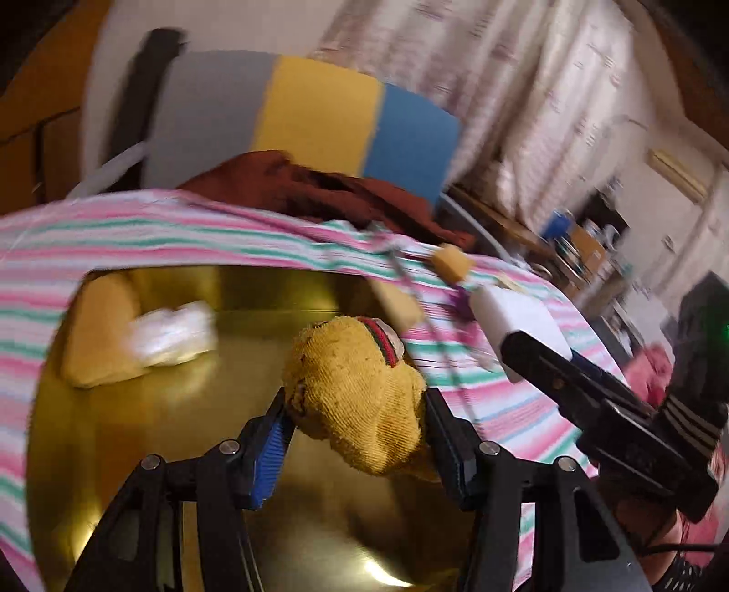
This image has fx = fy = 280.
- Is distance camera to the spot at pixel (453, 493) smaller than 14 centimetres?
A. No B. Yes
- B. Yes
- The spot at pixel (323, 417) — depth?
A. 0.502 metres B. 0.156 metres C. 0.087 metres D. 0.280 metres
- C. 0.087 metres
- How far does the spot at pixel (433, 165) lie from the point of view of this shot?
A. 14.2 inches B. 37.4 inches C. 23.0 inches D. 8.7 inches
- B. 37.4 inches
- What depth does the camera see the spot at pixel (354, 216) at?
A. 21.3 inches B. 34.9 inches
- A. 21.3 inches
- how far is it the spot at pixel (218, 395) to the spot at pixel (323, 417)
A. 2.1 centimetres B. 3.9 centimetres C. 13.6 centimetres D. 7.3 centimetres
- C. 13.6 centimetres
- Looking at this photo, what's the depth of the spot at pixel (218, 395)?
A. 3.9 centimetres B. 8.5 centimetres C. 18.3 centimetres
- C. 18.3 centimetres
